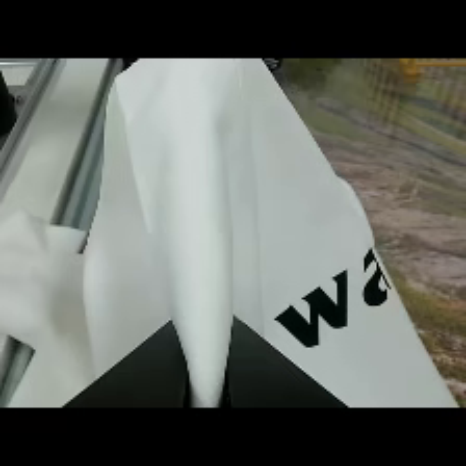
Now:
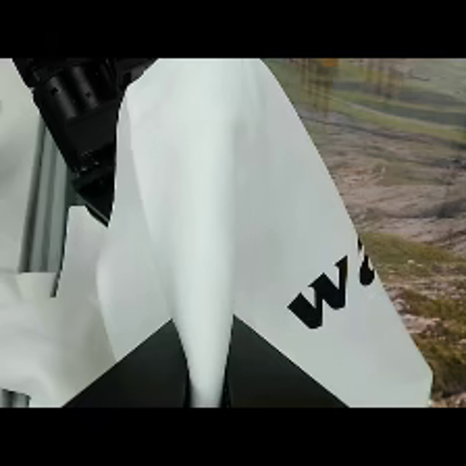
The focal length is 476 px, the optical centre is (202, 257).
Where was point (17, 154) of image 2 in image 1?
[69, 110]
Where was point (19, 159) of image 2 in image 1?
[71, 115]
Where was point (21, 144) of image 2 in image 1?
[75, 101]
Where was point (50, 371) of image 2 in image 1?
[63, 326]
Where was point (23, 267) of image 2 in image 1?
[56, 220]
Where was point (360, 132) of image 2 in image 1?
[420, 150]
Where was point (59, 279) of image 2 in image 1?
[87, 239]
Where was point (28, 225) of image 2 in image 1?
[67, 181]
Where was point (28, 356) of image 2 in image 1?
[43, 307]
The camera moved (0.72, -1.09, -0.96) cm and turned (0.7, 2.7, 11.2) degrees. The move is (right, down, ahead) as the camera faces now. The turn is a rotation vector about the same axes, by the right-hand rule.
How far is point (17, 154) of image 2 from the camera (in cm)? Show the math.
Match in image 1: (69, 110)
Lens distortion: small
Without the rotation = (69, 110) rotated by (-0.7, -2.7, -11.2) degrees = (19, 145)
Disparity in y = 145 - 154 = -9 px, too small to triangulate
Depth by eye ≈ 69.3 cm
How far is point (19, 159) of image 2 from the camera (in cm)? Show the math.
Match in image 1: (71, 115)
Lens distortion: small
Without the rotation = (71, 115) rotated by (-0.7, -2.7, -11.2) degrees = (22, 150)
Disparity in y = 150 - 159 = -9 px, too small to triangulate
Depth by eye ≈ 68.6 cm
